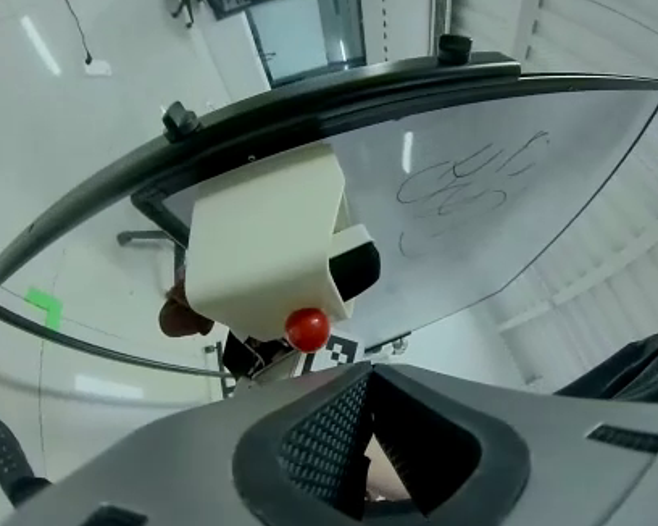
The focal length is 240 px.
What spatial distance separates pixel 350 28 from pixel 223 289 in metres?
5.40

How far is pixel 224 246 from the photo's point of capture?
140 mm

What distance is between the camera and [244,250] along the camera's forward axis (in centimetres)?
13.6

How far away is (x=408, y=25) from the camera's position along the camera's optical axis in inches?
96.02

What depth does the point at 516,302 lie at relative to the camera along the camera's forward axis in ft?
8.51

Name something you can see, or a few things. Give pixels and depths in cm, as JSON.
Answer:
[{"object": "red knob", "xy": [307, 329], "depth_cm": 16.0}, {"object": "box", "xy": [258, 242], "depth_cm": 13.6}]

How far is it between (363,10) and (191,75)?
10.440ft

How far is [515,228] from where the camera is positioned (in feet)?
1.42

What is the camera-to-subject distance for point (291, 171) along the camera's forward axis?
0.15 metres

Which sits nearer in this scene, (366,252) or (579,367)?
(366,252)

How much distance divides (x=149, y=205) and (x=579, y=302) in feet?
9.36

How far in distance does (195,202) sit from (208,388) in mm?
1464

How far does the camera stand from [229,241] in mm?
140

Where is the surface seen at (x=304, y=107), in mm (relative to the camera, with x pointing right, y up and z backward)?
(-19, 98, -139)

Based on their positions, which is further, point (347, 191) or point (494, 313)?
point (494, 313)

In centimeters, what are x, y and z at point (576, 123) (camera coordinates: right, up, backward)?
(32.7, 18.4, -19.1)

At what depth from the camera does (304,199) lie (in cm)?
14.2

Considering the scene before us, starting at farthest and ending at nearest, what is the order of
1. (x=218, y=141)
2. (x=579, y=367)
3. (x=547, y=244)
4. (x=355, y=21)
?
(x=355, y=21) → (x=579, y=367) → (x=547, y=244) → (x=218, y=141)
